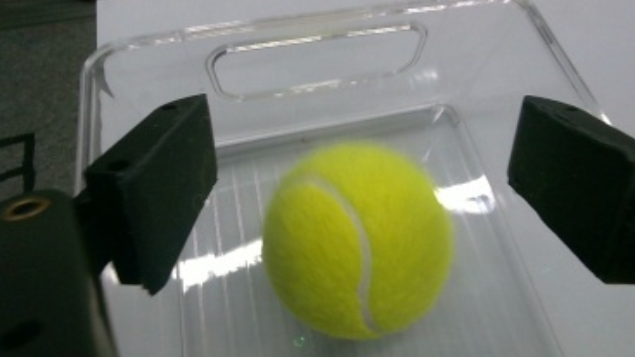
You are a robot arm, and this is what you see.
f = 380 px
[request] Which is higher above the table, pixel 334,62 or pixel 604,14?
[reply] Pixel 334,62
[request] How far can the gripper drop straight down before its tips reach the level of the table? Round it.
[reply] 8 centimeters
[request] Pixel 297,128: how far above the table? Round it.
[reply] 0 centimeters
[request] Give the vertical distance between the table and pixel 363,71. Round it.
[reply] 3 centimeters
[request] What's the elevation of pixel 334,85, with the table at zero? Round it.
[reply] 3 centimeters
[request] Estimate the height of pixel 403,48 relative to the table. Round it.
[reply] 3 centimeters
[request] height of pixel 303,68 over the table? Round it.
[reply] 3 centimeters
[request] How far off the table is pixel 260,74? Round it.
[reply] 3 centimeters
